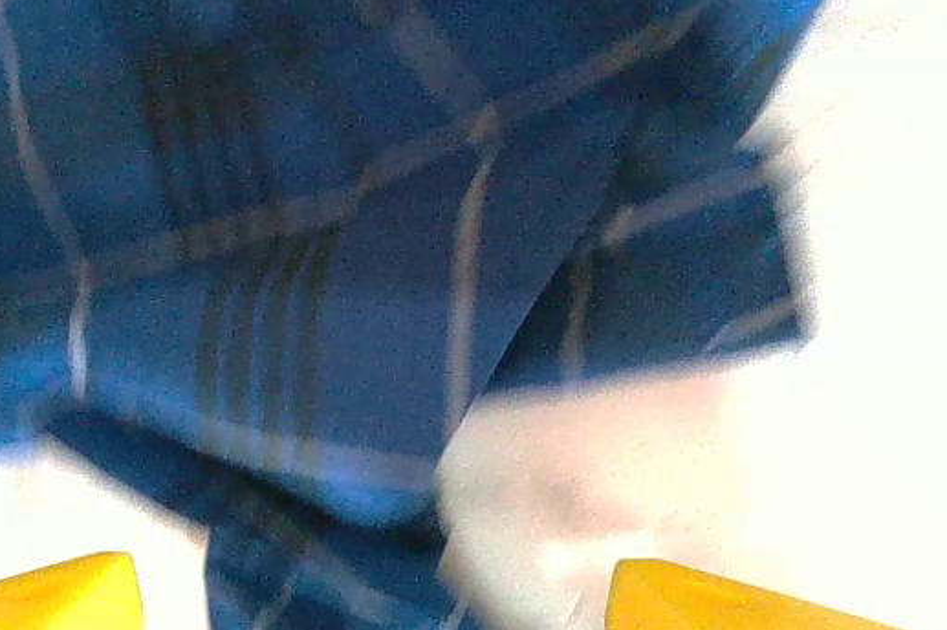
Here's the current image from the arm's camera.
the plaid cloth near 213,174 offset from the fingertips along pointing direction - 16.6 cm
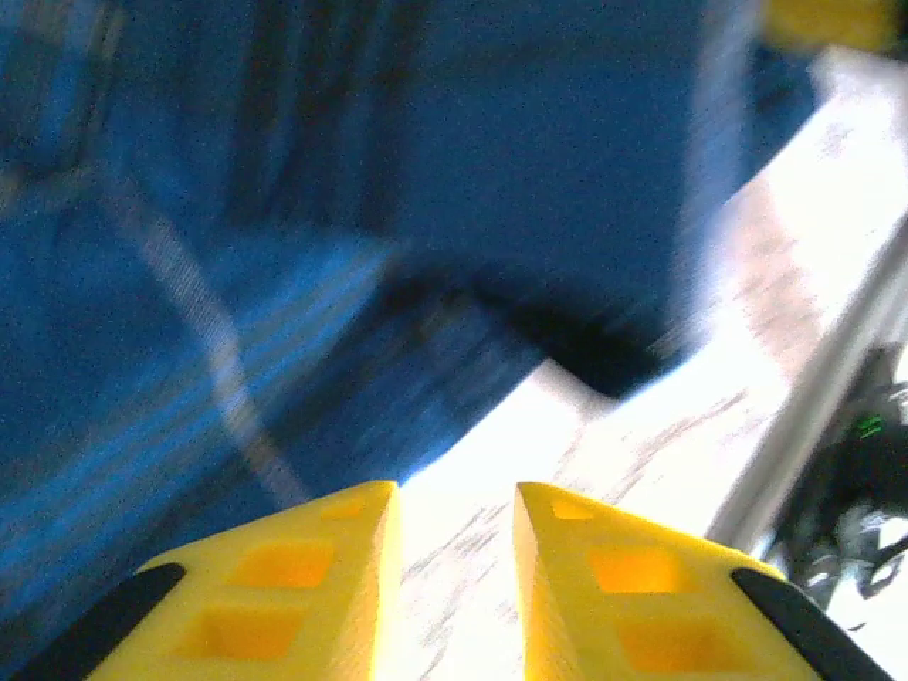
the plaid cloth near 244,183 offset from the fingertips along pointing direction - 4.1 cm
